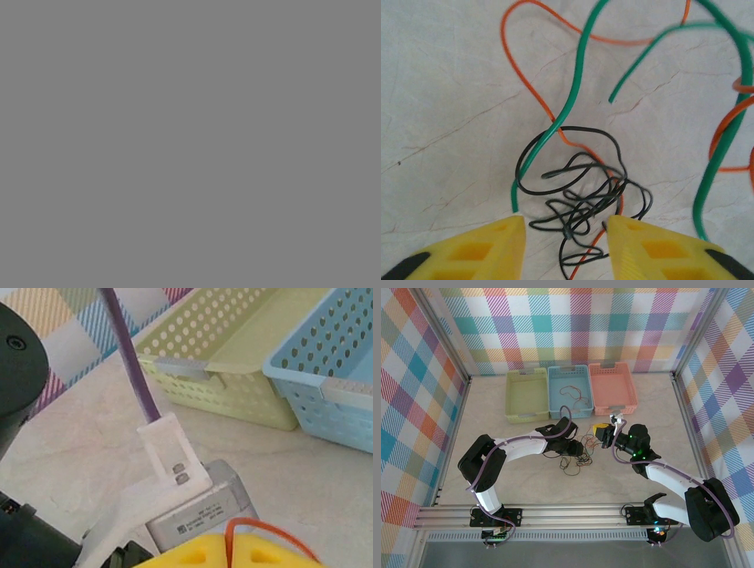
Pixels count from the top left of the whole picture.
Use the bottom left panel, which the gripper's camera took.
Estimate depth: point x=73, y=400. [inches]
About 26.7 inches.
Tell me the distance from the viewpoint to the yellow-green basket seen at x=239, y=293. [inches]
22.6 inches or so.
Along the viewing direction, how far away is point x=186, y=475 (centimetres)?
That's 18.1 centimetres.
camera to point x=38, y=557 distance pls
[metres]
Its depth is about 0.180 metres.
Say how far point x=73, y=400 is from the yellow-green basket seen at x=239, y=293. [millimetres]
Straight line: 298 millimetres.
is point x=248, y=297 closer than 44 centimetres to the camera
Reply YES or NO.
NO
